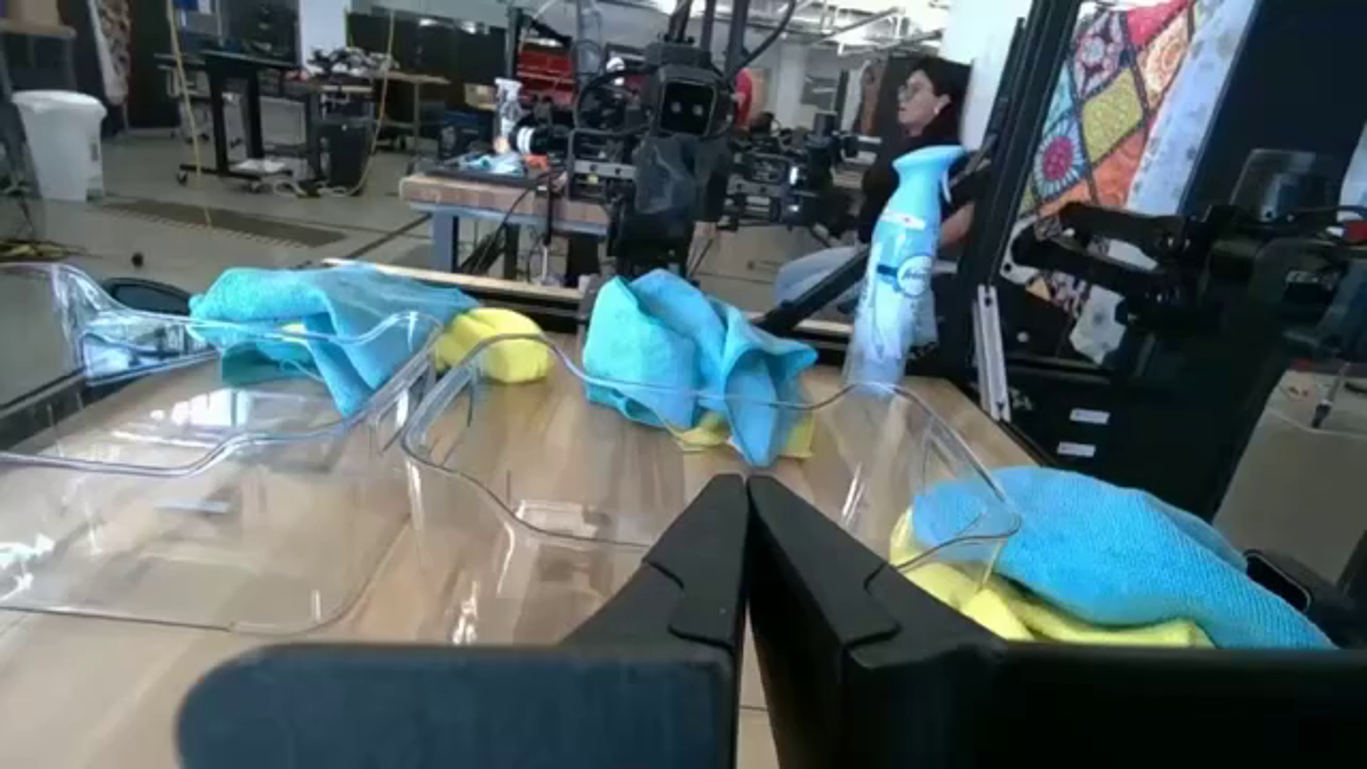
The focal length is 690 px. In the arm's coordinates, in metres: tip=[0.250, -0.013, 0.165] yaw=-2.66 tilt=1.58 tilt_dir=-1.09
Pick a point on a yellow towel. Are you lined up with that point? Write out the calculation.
Yellow towel: pixel (994, 605)
Spot straight below the gripper: below the picture
Gap right in the picture ≈ 0.149 m
Gap up in the picture ≈ 0.174 m
Picture right, in the arm's axes = (cos(yaw), sin(yaw)) = (cos(-2.66), sin(-2.66)) = (-0.886, -0.463)
Picture up, in the arm's axes = (-sin(yaw), cos(yaw)) = (0.463, -0.886)
Move = gap right × picture right + gap up × picture up = 0.149 × (-0.886, -0.463) + 0.174 × (0.463, -0.886) = (-0.051, -0.223) m
Target = tip + move = (0.250, -0.013) + (-0.051, -0.223) = (0.199, -0.236) m
Length of the move = √((-0.051)² + (-0.223)²) = 0.229 m
Lined up (within 0.02 m)? 0.229 ≥ 0.02, so no
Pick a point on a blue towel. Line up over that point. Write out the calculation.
Blue towel: pixel (671, 340)
Spot straight below the gripper: below the picture
Gap right in the picture ≈ -0.014 m
Gap up in the picture ≈ 0.422 m
Picture right, in the arm's axes = (cos(yaw), sin(yaw)) = (cos(-2.66), sin(-2.66)) = (-0.886, -0.463)
Picture up, in the arm's axes = (-sin(yaw), cos(yaw)) = (0.463, -0.886)
Move = gap right × picture right + gap up × picture up = -0.014 × (-0.886, -0.463) + 0.422 × (0.463, -0.886) = (0.208, -0.367) m
Target = tip + move = (0.250, -0.013) + (0.208, -0.367) = (0.458, -0.380) m
Length of the move = √(0.208² + (-0.367)²) = 0.422 m
Lined up to begin with (within 0.02 m)? 0.422 ≥ 0.02, so no
